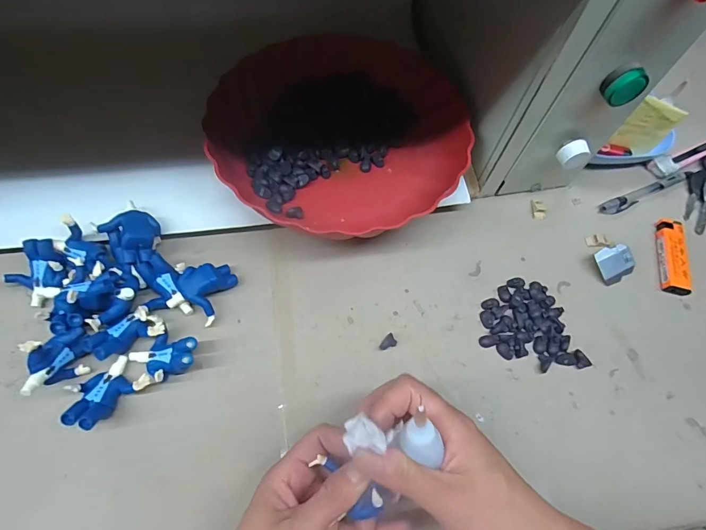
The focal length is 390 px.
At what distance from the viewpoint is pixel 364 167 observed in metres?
0.403

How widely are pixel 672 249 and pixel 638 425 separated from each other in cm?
18.5

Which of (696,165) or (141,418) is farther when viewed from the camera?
(696,165)

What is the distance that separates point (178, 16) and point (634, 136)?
620 mm

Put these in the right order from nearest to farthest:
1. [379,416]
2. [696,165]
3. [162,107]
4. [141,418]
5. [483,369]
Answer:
[379,416]
[141,418]
[483,369]
[696,165]
[162,107]

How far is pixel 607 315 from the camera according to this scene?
0.369 meters

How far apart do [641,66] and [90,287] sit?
455mm

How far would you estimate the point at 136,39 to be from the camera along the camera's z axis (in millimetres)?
541

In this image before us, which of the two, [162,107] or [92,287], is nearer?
[92,287]

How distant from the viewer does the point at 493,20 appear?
0.431 meters

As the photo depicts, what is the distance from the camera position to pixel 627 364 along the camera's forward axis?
1.141 feet

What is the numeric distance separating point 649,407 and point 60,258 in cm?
52.2

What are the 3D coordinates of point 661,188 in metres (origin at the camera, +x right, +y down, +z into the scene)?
(0.344, -0.086, 0.436)

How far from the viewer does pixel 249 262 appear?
0.367 m

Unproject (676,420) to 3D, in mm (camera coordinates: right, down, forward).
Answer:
(273, 132, 330)

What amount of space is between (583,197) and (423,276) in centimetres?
21.2

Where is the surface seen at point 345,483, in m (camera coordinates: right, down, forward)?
(-0.005, 0.132, 0.236)

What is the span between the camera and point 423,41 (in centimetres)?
50.2

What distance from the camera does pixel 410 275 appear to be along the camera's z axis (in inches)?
14.70

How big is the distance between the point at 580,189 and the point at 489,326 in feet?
0.683

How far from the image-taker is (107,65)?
0.524 m

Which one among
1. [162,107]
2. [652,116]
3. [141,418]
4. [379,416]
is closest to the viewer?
[379,416]

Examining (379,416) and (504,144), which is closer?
(379,416)
